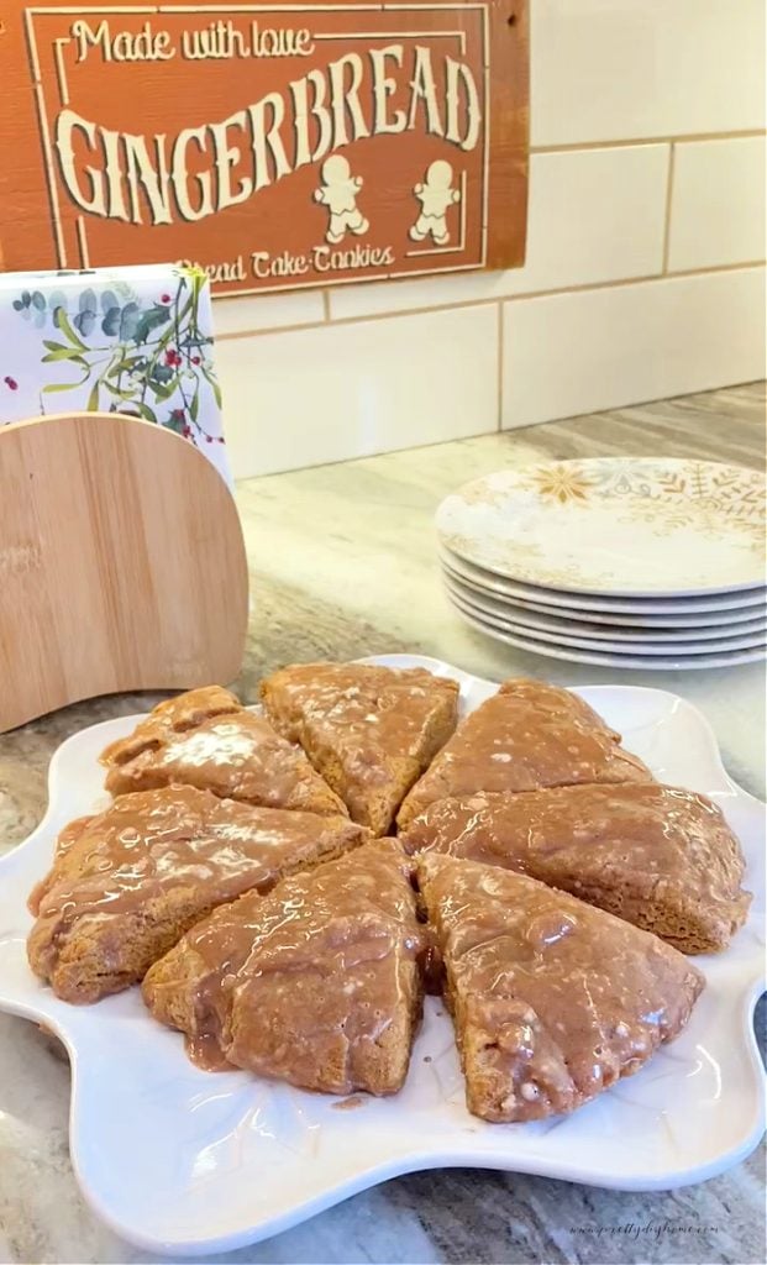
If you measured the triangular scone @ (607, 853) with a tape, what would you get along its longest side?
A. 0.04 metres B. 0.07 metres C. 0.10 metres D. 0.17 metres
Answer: C
